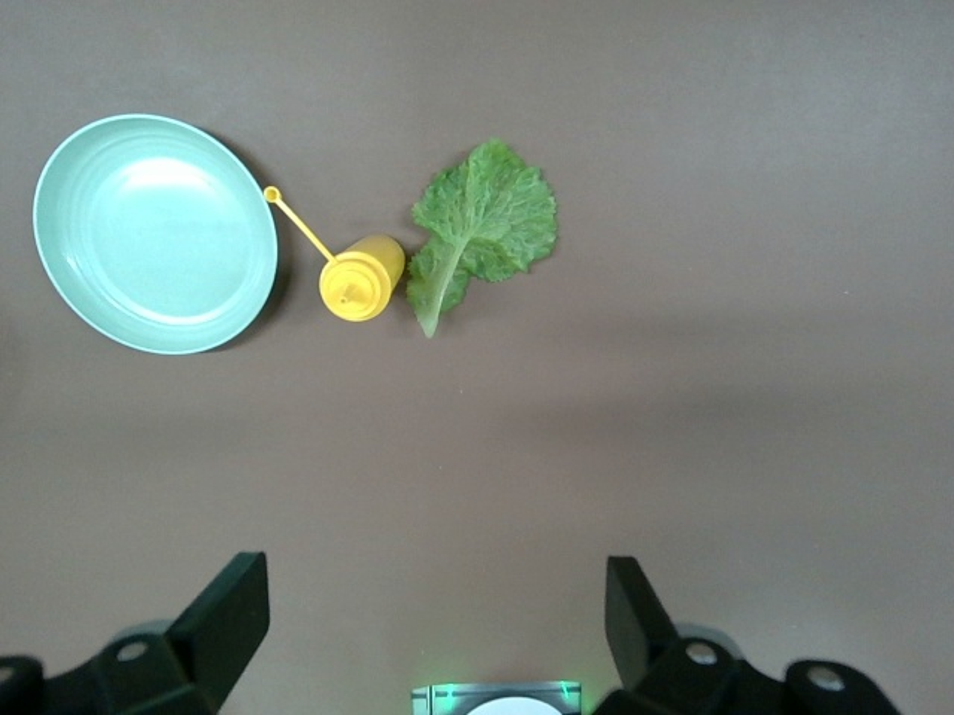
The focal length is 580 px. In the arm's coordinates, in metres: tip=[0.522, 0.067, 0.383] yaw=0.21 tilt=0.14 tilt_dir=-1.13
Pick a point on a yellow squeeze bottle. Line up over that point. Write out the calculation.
Yellow squeeze bottle: pixel (359, 279)
Going straight down, the gripper lands at: (450, 318)
Gap right in the picture ≈ -0.057 m
Gap up in the picture ≈ 0.056 m
Picture right, in the arm's axes = (cos(yaw), sin(yaw)) = (cos(0.21), sin(0.21)) = (0.978, 0.208)
Picture up, in the arm's axes = (-sin(yaw), cos(yaw)) = (-0.208, 0.978)
Move = gap right * picture right + gap up * picture up = -0.057 * (0.978, 0.208) + 0.056 * (-0.208, 0.978) = (-0.067, 0.043) m
New position = tip + move = (0.522, 0.067) + (-0.067, 0.043) = (0.455, 0.110) m
Distance to move = sqrt((-0.067)^2 + 0.043^2) = 0.080 m
Lined up to begin with (within 0.02 m)? 0.080 >= 0.02, so no
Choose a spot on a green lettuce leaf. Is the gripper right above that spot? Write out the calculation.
Green lettuce leaf: pixel (485, 209)
Going straight down, the gripper lands at: (450, 318)
Gap right in the picture ≈ 0.032 m
Gap up in the picture ≈ 0.098 m
Picture right, in the arm's axes = (cos(yaw), sin(yaw)) = (cos(0.21), sin(0.21)) = (0.978, 0.208)
Picture up, in the arm's axes = (-sin(yaw), cos(yaw)) = (-0.208, 0.978)
Move = gap right * picture right + gap up * picture up = 0.032 * (0.978, 0.208) + 0.098 * (-0.208, 0.978) = (0.011, 0.102) m
New position = tip + move = (0.522, 0.067) + (0.011, 0.102) = (0.533, 0.169) m
Distance to move = sqrt(0.011^2 + 0.102^2) = 0.103 m
Lined up (within 0.02 m)? 0.103 >= 0.02, so no
